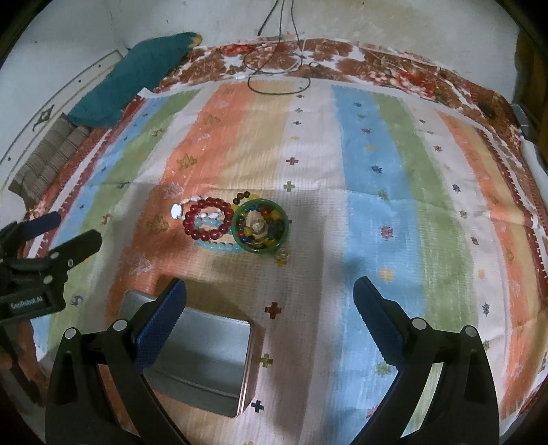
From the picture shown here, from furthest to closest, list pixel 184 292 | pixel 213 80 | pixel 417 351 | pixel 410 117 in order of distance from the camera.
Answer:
pixel 213 80
pixel 410 117
pixel 184 292
pixel 417 351

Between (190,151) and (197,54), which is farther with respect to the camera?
(197,54)

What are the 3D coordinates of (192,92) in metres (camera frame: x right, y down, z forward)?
(-0.236, -0.387, 0.501)

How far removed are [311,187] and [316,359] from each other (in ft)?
0.727

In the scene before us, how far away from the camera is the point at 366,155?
32.1 centimetres

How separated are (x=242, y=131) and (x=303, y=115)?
129 mm

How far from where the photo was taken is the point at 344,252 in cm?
24.1

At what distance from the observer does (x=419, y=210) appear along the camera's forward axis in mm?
260

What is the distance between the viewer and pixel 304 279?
0.231 metres

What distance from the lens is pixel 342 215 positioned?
26.4 cm

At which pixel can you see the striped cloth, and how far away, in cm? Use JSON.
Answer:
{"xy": [376, 191], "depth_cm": 28.0}

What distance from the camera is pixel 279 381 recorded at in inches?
6.82

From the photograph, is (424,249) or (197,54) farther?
(197,54)

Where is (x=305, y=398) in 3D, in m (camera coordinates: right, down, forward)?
(0.033, 0.179, 0.159)

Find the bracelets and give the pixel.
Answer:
(236, 224)

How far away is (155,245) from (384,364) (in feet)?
1.063

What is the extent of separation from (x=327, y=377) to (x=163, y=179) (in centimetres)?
37.4

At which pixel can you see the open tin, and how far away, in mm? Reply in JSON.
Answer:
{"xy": [205, 363], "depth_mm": 187}

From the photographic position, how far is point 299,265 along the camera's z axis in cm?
23.9

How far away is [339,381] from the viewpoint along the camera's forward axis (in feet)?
0.542
